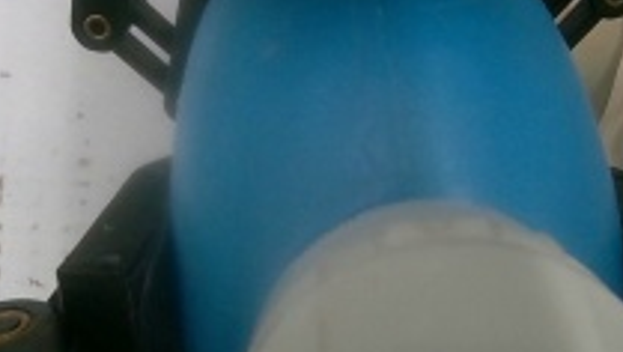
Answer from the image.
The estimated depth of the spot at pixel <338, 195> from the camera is 7.3 centimetres.
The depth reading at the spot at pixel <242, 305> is 7.6 centimetres.
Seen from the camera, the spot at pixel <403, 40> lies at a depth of 7.9 centimetres.
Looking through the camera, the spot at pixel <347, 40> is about 8.0 centimetres away.
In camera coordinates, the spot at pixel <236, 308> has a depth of 7.6 centimetres.
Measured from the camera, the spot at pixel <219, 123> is 8.3 centimetres away.
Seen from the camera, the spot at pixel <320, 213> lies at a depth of 7.3 centimetres.
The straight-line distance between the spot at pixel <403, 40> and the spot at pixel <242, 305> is 3.7 centimetres.
